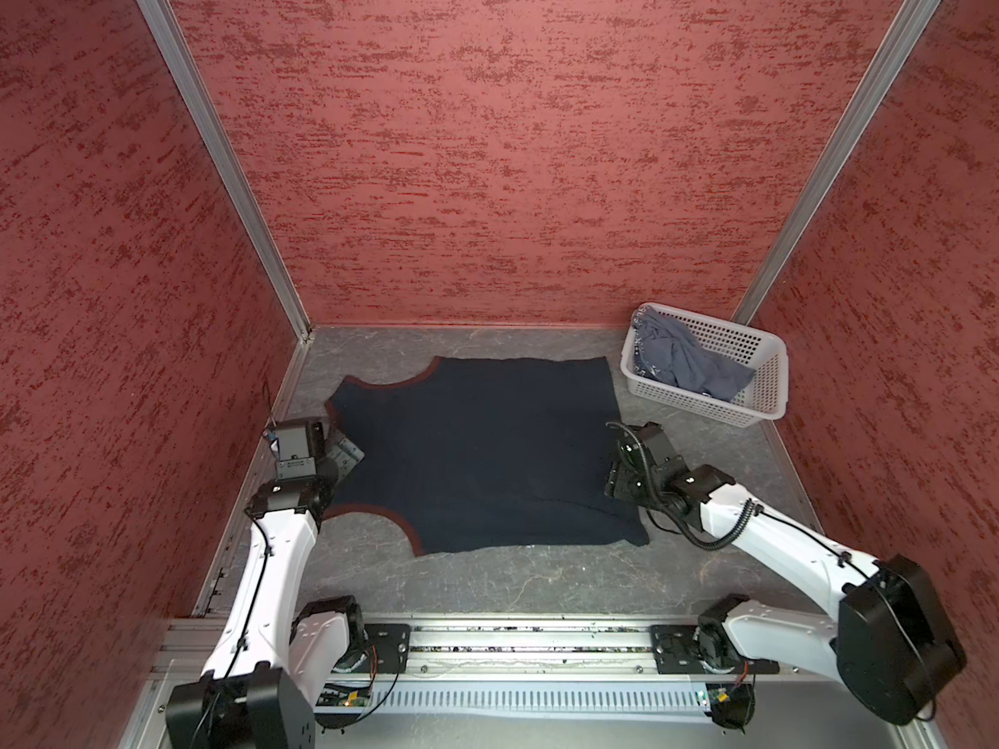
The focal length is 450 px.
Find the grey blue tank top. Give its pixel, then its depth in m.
(664, 349), 1.037 m
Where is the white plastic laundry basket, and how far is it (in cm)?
(707, 366), 109.3 cm
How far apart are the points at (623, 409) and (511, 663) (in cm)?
58.8
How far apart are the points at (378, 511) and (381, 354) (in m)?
0.430
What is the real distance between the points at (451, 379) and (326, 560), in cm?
47.6
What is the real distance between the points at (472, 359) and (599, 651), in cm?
69.4
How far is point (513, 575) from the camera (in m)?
0.835
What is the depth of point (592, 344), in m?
1.215
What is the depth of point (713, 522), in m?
0.582
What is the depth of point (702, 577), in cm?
83.5
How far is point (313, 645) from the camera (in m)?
0.558
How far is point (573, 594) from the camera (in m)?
0.815
